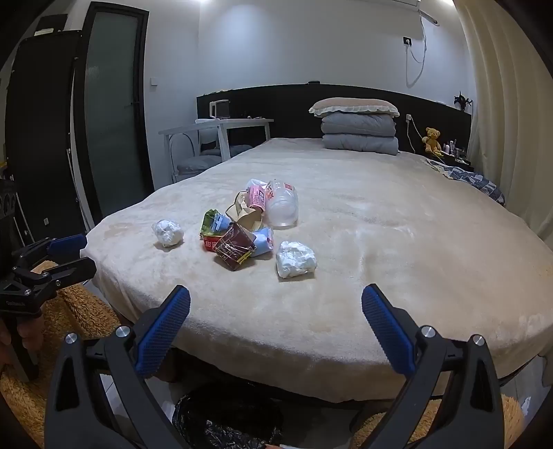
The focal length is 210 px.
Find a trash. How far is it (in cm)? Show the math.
Position in the image: (296, 259)
Edge pixels: (276, 261), (313, 253)
Size in pixels = sqrt((313 - 276)**2 + (261 - 253)**2) = 38 px
True size ~ 5.4 cm
Distance from the camera = focal length * true size / size in pixels = 210 * 5.4 / 38 = 29.8 cm
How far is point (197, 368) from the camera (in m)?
0.546
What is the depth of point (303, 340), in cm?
22.6
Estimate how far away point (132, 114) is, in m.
1.303
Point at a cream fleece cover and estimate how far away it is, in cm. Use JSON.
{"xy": [448, 256], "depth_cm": 28.8}
